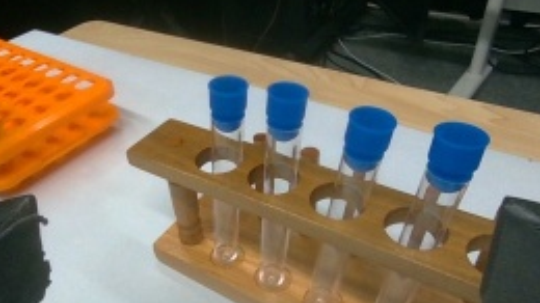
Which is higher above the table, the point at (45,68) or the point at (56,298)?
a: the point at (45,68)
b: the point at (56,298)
a
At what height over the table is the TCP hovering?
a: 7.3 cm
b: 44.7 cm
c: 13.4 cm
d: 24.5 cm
c
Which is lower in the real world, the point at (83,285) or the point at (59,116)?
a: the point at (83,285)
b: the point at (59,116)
a
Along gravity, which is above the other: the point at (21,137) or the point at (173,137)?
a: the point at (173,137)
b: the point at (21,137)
a
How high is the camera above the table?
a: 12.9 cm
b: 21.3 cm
b
